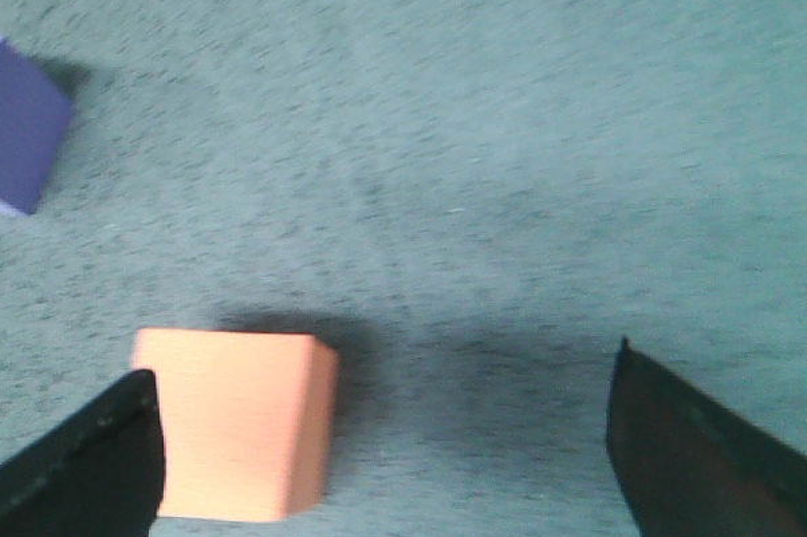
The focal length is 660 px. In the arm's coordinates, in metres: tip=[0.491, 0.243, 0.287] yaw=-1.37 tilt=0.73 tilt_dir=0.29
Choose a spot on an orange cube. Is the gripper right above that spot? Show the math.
Orange cube: at (245, 398)
Where the gripper would land: (426, 452)
Error right in the picture ≈ -0.057 m
Error up in the picture ≈ 0.016 m
Picture right, in the arm's axes = (cos(yaw), sin(yaw)) = (cos(-1.37), sin(-1.37)) = (0.199, -0.980)
Picture up, in the arm's axes = (-sin(yaw), cos(yaw)) = (0.980, 0.199)
Move = error right × picture right + error up × picture up = -0.057 × (0.199, -0.980) + 0.016 × (0.980, 0.199) = (0.004, 0.059) m
Goal = tip + move = (0.491, 0.243) + (0.004, 0.059) = (0.495, 0.302) m
Distance to move = √(0.004² + 0.059²) = 0.059 m
Lined up (within 0.02 m)? 0.059 ≥ 0.02, so no
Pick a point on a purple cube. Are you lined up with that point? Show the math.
Purple cube: at (10, 115)
Where the gripper would land: (426, 452)
Error right in the picture ≈ -0.166 m
Error up in the picture ≈ 0.136 m
Picture right, in the arm's axes = (cos(yaw), sin(yaw)) = (cos(-1.37), sin(-1.37)) = (0.199, -0.980)
Picture up, in the arm's axes = (-sin(yaw), cos(yaw)) = (0.980, 0.199)
Move = error right × picture right + error up × picture up = -0.166 × (0.199, -0.980) + 0.136 × (0.980, 0.199) = (0.100, 0.190) m
Goal = tip + move = (0.491, 0.243) + (0.100, 0.190) = (0.591, 0.433) m
Distance to move = √(0.100² + 0.190²) = 0.215 m
Lined up (within 0.02 m)? 0.215 ≥ 0.02, so no
